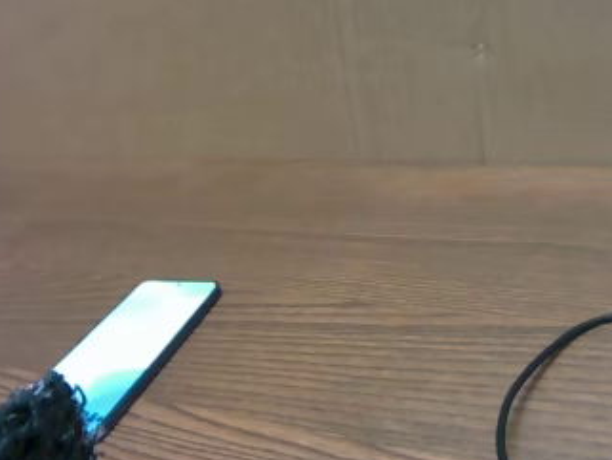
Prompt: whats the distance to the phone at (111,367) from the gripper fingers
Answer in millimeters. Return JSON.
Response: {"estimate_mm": 379}

